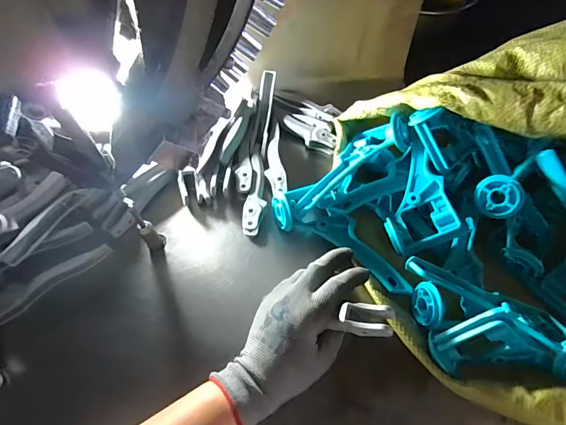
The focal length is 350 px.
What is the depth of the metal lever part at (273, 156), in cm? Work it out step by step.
Endpoints: (275, 122), (286, 192)
Real size: about 8.9 cm
Size in the image = sqrt((286 - 275)^2 + (192 - 122)^2) = 71 px
Depth = focal length * real size / size in the image = 350 * 8.9 / 71 = 43.9 cm
